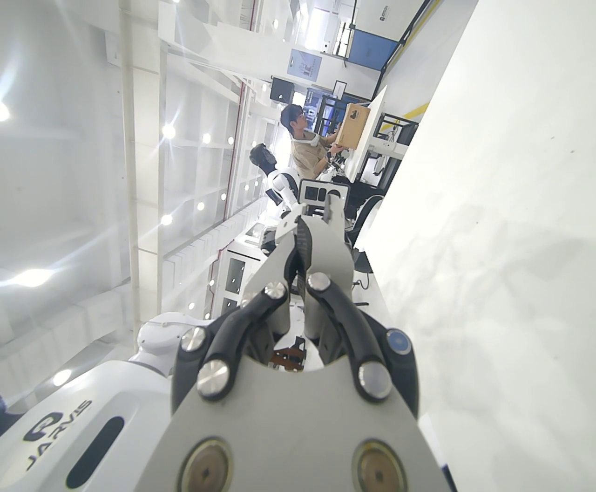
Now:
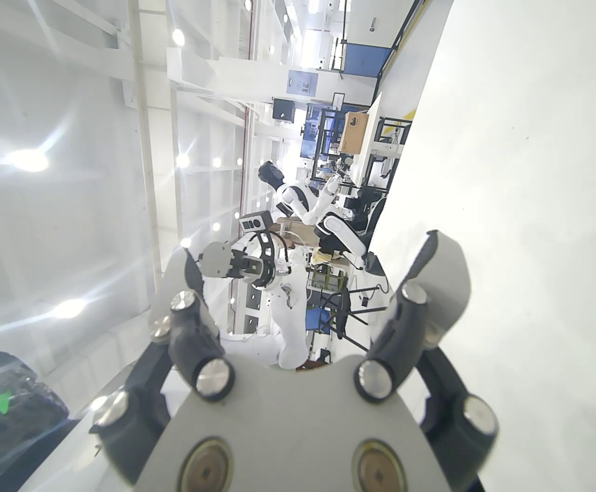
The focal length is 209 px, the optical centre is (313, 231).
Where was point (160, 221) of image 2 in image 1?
[139, 193]
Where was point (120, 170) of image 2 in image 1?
[97, 133]
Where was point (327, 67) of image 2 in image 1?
[331, 52]
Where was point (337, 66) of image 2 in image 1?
[342, 53]
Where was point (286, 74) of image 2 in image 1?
[288, 53]
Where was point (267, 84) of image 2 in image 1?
[268, 60]
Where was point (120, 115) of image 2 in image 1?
[101, 72]
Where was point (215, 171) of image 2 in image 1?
[204, 147]
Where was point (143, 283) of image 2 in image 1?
[116, 257]
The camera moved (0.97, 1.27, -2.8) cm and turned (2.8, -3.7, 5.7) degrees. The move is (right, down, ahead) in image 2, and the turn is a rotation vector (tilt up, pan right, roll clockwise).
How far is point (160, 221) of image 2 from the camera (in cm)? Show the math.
Same point in image 1: (139, 193)
Lens distortion: small
Corrected for the turn = (139, 193) rotated by (-2.8, 3.7, -5.7) degrees = (159, 221)
Shift in x = 159 − 160 = -1 px, too small to triangulate
Depth ≈ 349.2 cm
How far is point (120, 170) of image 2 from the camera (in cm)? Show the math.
Same point in image 1: (97, 133)
Lens distortion: small
Corrected for the turn = (97, 133) rotated by (-2.8, 3.7, -5.7) degrees = (119, 170)
Shift in x = 119 − 120 = -1 px, too small to triangulate
Depth ≈ 303.6 cm
